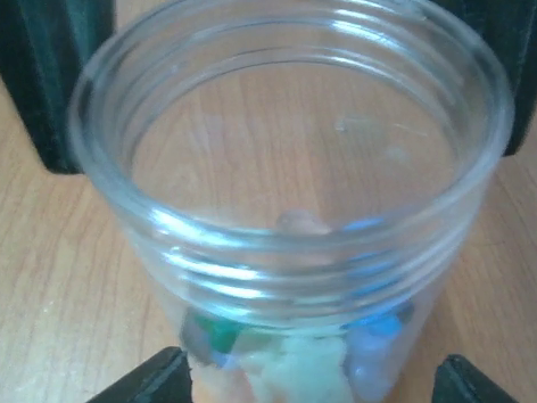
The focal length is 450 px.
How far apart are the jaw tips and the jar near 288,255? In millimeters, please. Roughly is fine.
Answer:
roughly 52 millimetres
